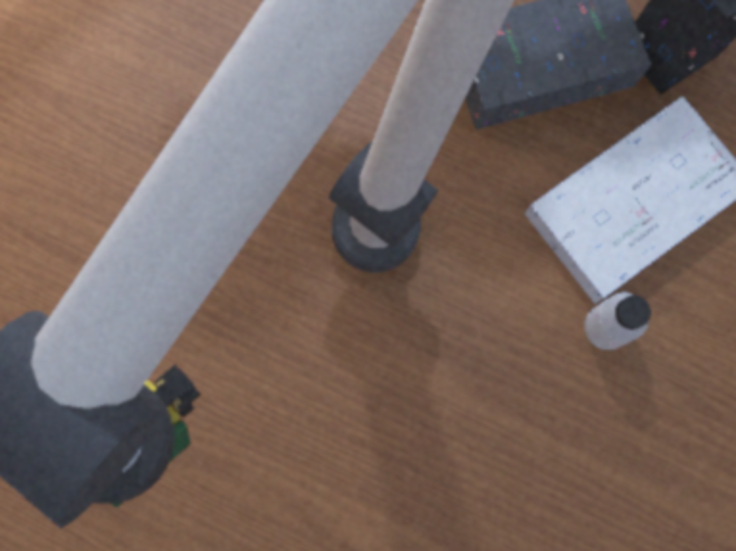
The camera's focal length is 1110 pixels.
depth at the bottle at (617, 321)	102 centimeters.
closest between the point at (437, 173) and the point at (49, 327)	The point at (49, 327).
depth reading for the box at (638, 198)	109 centimeters.
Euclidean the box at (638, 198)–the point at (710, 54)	16 centimeters.
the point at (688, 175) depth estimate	110 centimeters.
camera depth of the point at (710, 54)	111 centimeters.
